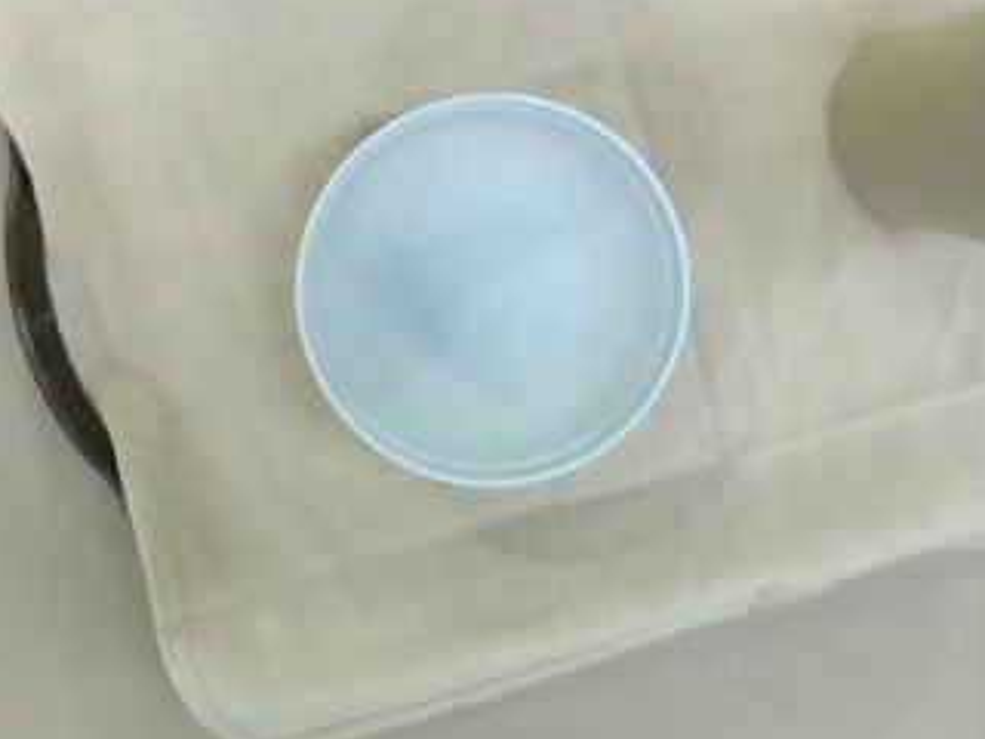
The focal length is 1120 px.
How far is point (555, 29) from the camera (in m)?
0.34
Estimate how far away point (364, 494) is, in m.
0.38
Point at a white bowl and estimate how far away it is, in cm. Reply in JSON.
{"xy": [494, 287], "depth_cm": 34.2}
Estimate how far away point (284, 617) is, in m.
0.38
